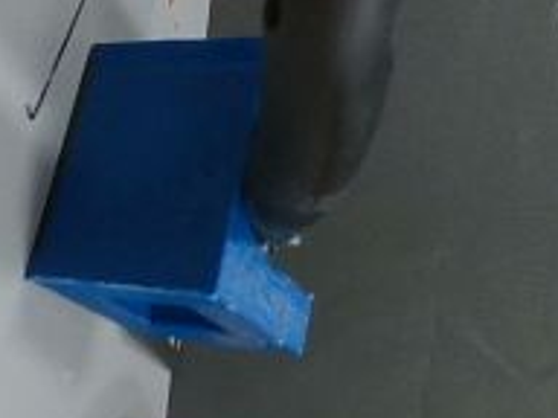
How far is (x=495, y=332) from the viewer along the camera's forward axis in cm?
39.9

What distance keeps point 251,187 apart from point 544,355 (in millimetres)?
287

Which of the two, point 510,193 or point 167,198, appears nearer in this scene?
point 167,198

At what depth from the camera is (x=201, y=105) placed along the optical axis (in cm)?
16.0

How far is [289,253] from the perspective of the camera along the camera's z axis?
16.47 inches

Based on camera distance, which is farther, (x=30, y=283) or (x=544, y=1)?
(x=544, y=1)

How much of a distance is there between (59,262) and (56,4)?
0.154ft

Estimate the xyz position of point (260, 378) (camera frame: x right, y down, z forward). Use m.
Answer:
(-0.009, 0.081, 0.424)

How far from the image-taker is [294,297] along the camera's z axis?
0.17 m

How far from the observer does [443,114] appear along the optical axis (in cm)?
40.0

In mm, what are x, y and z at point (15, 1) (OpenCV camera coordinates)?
(-43, -34, 144)

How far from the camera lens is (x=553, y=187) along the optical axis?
0.39 metres

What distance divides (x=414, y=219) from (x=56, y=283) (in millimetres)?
265

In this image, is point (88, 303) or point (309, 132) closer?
point (309, 132)

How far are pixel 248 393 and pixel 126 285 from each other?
0.28 metres

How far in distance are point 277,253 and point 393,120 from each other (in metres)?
0.08

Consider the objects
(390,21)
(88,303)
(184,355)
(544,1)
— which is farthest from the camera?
(184,355)

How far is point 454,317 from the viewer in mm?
402

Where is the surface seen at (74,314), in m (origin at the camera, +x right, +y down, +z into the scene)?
(-0.044, 0.023, 0.188)

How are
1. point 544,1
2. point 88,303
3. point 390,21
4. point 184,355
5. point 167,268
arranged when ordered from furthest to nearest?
point 184,355 > point 544,1 > point 88,303 > point 167,268 > point 390,21

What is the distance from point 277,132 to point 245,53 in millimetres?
50

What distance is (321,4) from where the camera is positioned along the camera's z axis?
3.52 inches

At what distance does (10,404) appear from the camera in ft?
0.53
